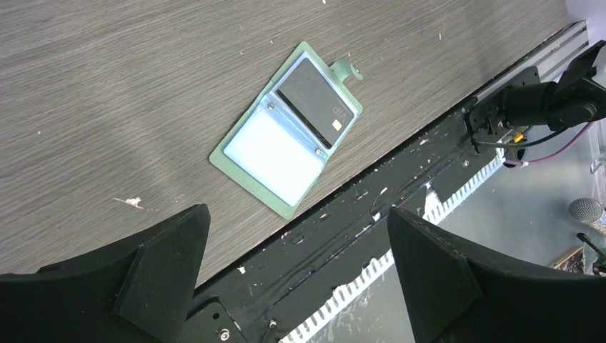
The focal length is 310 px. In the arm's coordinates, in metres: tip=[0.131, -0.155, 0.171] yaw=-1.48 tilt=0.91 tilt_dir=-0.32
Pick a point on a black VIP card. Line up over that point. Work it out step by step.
Black VIP card: pixel (306, 92)
Going straight down, the gripper lands at: (219, 182)
Gap right in the image: about 0.087 m
Gap up in the image: about 0.091 m
Image right, in the arm's axes = (cos(yaw), sin(yaw)) = (cos(-1.48), sin(-1.48)) = (0.091, -0.996)
Image up, in the arm's axes = (-sin(yaw), cos(yaw)) = (0.996, 0.091)
Move = gap right * image right + gap up * image up = 0.087 * (0.091, -0.996) + 0.091 * (0.996, 0.091) = (0.099, -0.078) m
Target = tip + move = (0.131, -0.155) + (0.099, -0.078) = (0.230, -0.233) m
Length of the move = sqrt(0.099^2 + (-0.078)^2) = 0.126 m
Lined up already (within 0.02 m)? 0.126 >= 0.02, so no
